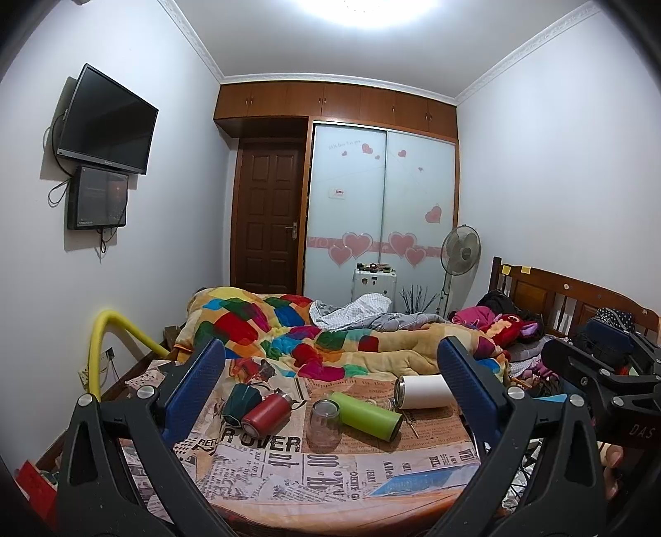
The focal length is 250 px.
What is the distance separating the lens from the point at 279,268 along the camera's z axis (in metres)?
2.980

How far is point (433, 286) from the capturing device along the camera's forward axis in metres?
2.415

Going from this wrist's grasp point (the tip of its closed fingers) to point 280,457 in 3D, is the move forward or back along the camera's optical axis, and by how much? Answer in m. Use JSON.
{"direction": "forward", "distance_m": 0.242}

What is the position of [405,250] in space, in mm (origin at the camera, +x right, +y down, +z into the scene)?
(721, -158, 2381)

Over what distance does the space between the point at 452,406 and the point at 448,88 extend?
8.981ft

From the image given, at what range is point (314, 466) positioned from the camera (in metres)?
0.358

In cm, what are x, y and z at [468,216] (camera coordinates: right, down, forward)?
(130.8, -47.4, 213.6)

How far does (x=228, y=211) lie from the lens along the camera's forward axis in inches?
112.30

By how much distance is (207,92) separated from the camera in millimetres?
1772

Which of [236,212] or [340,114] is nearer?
[340,114]

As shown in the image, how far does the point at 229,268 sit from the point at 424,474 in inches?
119.00

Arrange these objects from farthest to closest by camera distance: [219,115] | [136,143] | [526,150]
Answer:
[219,115], [526,150], [136,143]

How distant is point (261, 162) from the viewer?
279.0 centimetres

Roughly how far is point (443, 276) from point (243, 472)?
97.39 inches

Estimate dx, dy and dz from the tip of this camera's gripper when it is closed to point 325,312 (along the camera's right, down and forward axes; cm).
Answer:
(-3.0, 19.9, 115.9)

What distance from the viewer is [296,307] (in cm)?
127.9

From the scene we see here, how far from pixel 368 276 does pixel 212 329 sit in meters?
1.434

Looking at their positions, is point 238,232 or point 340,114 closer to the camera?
point 340,114

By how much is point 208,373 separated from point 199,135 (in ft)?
8.109

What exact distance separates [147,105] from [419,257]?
2.560m

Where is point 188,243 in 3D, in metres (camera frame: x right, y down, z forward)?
(-1.266, -0.203, 1.994)

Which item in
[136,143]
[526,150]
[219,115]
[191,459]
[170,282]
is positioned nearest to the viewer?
[191,459]

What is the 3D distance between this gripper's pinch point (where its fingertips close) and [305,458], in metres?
0.410

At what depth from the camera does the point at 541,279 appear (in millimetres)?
1119

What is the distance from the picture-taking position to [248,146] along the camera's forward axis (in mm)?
2754

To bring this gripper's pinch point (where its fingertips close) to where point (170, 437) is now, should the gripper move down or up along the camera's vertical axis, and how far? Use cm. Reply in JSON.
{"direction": "down", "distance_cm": 2.0}

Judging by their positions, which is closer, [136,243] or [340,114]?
[136,243]
